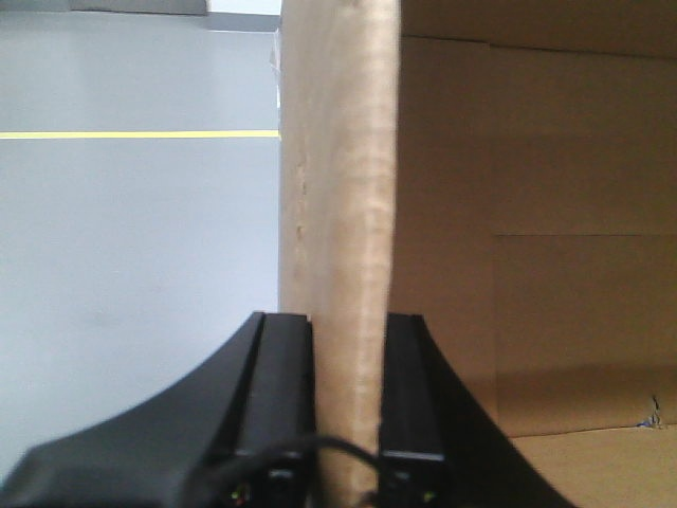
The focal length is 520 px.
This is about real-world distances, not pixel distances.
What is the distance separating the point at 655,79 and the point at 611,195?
3.58 inches

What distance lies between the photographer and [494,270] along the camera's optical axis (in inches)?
13.62

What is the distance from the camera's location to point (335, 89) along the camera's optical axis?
0.10 m

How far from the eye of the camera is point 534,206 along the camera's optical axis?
1.135ft

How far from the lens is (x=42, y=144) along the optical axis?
2.43 meters

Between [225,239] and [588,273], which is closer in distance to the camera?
[588,273]

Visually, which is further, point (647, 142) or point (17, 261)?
point (17, 261)

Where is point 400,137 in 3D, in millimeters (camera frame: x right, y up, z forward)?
(48, 61, 340)

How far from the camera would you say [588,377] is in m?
0.35

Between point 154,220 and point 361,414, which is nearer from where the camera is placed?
point 361,414

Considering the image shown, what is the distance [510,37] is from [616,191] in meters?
0.13

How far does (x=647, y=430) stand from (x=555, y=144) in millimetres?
202

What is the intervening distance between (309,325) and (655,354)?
361 millimetres

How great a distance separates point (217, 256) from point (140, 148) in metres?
0.74

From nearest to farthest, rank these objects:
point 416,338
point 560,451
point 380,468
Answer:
point 380,468 → point 416,338 → point 560,451

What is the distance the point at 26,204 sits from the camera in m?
1.96

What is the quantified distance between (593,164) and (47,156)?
227.0 cm

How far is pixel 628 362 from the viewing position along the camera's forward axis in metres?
0.36

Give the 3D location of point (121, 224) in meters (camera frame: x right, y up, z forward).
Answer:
(-0.693, 0.016, 1.770)

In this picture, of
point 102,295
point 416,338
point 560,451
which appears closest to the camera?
point 416,338

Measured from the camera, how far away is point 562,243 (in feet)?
1.17

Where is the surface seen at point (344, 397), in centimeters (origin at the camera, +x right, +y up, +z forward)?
(0.3, -2.6, 8.2)

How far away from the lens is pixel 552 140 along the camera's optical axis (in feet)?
1.15
